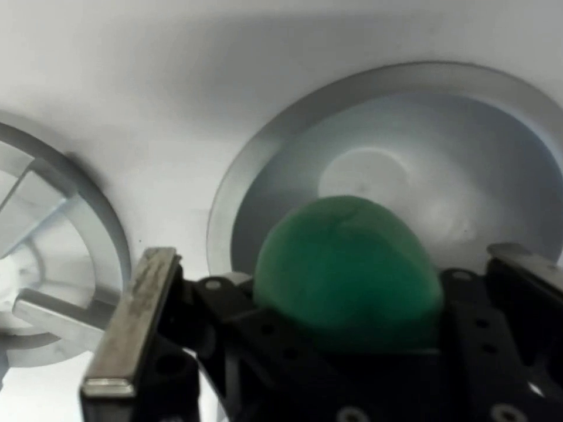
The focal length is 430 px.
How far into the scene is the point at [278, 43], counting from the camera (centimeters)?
From where the picture was taken, the point at [278, 43] is about 15.0 centimeters away.

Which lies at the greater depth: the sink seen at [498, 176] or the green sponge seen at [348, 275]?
Given the sink seen at [498, 176] and the green sponge seen at [348, 275], the farther one from the lens is the sink.

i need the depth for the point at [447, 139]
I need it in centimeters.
The point at [447, 139] sits 16.8 centimeters from the camera.

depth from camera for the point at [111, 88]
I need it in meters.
From the lens, the point at [111, 88] is about 0.156 meters away.

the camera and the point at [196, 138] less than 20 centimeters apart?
Yes.

